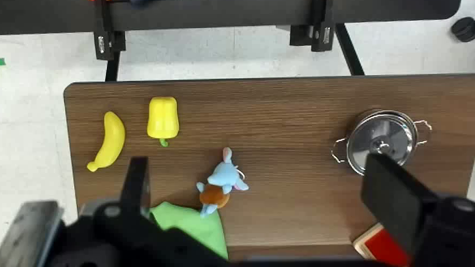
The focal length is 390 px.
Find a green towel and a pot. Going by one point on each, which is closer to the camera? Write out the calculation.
Green towel: pixel (173, 216), depth ~ 61.9 cm
Pot: pixel (383, 131), depth ~ 55.5 cm
Comparison: 55.5 < 61.9
Answer: pot
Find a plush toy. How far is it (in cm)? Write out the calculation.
Position in the image: (224, 178)
Edge pixels: (208, 181), (236, 168)
Apparent span = sqrt((236 - 208)**2 + (181 - 168)**2) = 31 px
Physical span ~ 4.6 cm
Distance from the camera = focal length * physical span / apparent span = 390 * 4.6 / 31 = 57.9 cm
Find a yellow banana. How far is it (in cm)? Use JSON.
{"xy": [113, 137], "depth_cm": 56.9}
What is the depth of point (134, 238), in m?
0.10
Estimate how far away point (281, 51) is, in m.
1.20
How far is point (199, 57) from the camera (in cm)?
121.0
